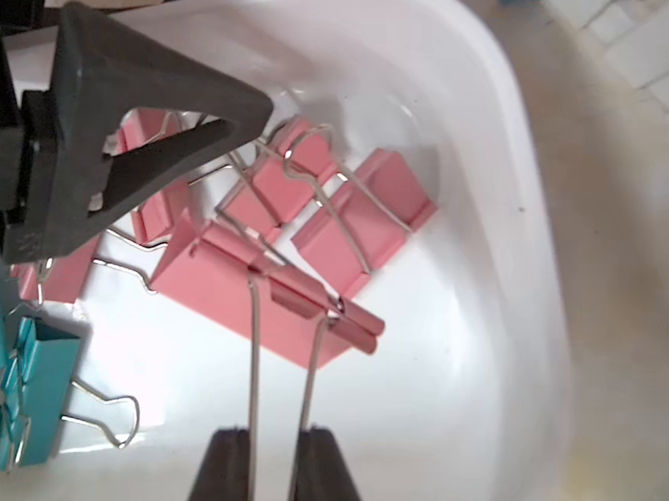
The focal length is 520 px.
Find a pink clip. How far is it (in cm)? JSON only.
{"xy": [347, 240], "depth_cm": 19.6}
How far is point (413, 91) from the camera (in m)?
0.210
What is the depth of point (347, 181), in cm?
20.2
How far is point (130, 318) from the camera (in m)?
0.222
